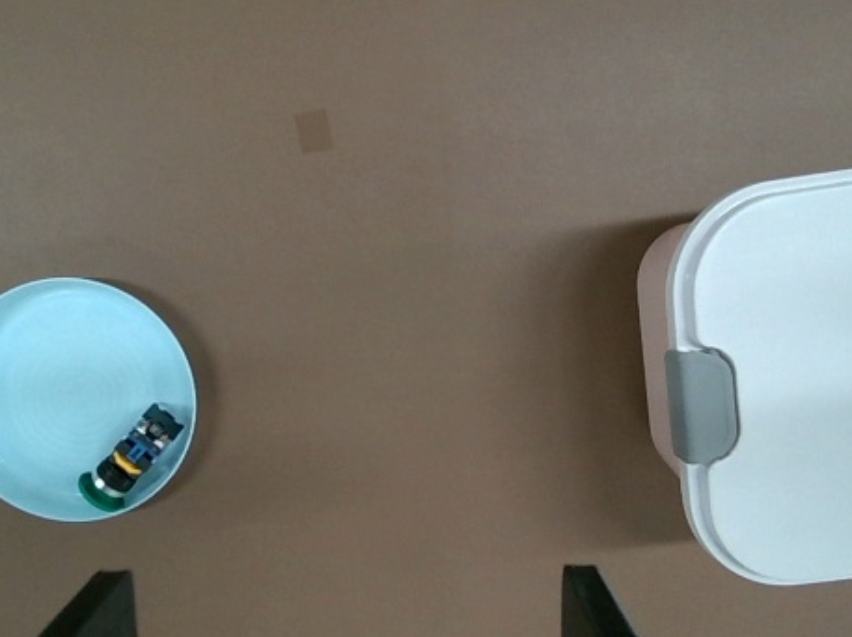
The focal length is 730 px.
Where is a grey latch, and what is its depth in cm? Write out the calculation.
Position in the image: (701, 388)
Edge pixels: (697, 351), (708, 463)
Apparent size = sqrt((708 - 697)^2 + (463 - 351)^2) = 113 px
True size: about 6.3 cm
Distance = focal length * true size / apparent size = 730 * 6.3 / 113 = 40.7 cm
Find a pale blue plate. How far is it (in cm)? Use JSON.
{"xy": [60, 364], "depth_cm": 54.7}
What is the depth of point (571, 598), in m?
0.14
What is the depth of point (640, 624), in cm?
57.7
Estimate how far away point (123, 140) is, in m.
0.53
